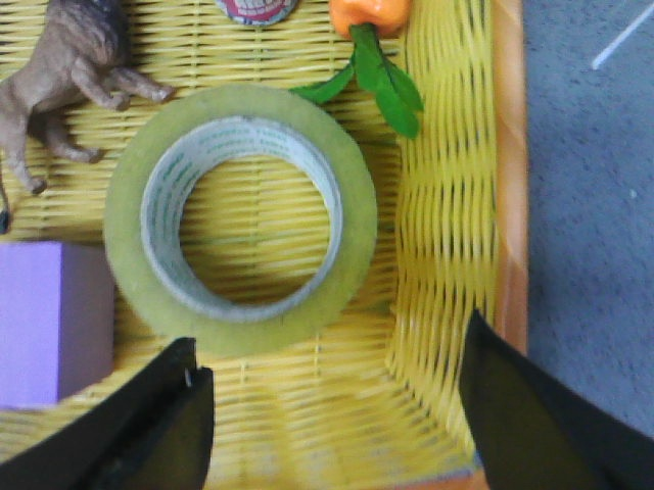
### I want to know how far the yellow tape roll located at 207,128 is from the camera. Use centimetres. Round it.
22 centimetres

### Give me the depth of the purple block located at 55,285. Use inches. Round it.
8 inches

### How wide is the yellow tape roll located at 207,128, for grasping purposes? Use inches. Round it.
4 inches

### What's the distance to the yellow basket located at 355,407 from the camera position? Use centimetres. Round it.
24 centimetres

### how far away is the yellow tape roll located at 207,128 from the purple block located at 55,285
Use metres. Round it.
0.09 metres

